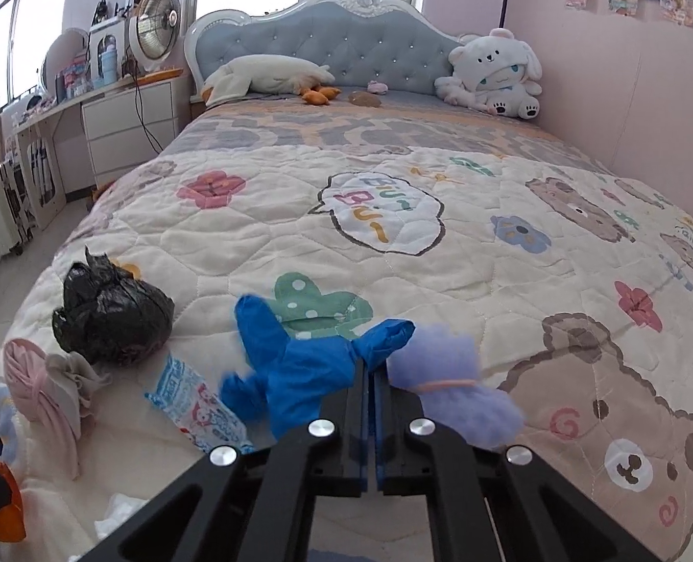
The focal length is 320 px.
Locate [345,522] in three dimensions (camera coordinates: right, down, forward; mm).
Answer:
(-3, 108, 110)

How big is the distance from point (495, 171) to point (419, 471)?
58.8 centimetres

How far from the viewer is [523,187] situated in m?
0.473

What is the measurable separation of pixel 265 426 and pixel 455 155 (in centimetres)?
59.9

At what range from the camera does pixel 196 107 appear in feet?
4.794

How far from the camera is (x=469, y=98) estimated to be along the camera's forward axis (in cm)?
154.3

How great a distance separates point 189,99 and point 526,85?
2001mm

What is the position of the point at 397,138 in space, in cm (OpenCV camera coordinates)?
(12.0, -34.9, 70.6)

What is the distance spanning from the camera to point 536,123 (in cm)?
153.3

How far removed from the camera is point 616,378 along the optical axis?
169mm

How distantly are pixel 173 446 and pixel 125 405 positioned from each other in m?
0.041

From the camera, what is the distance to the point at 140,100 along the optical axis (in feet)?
3.739

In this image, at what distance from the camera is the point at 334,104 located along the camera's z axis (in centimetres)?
112.5

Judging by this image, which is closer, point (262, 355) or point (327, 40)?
point (262, 355)

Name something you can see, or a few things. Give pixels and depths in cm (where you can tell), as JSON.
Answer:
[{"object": "lilac fluffy wad", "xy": [450, 378]}, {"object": "black plastic bag", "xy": [111, 320], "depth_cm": 13.1}, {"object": "blue glove", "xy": [307, 368], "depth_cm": 12.9}, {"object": "printed wrapper", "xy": [200, 409], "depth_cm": 13.5}]

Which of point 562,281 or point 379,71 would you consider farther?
point 379,71

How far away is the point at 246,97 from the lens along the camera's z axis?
1.170 meters
